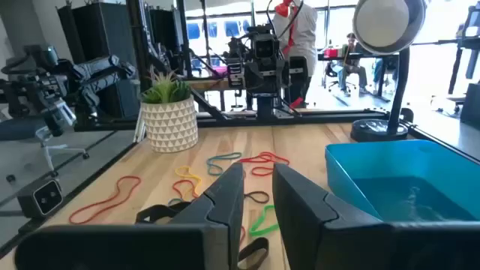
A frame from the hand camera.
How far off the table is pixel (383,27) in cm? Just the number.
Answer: 25.7
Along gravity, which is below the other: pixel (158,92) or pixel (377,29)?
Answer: pixel (158,92)
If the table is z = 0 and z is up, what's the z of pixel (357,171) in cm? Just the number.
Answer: 1.5
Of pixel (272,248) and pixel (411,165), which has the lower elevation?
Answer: pixel (272,248)
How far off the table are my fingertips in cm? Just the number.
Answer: 18.9
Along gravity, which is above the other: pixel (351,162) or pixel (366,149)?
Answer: pixel (366,149)
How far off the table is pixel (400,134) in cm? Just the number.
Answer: 2.5
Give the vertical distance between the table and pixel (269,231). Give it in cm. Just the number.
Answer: 0.0
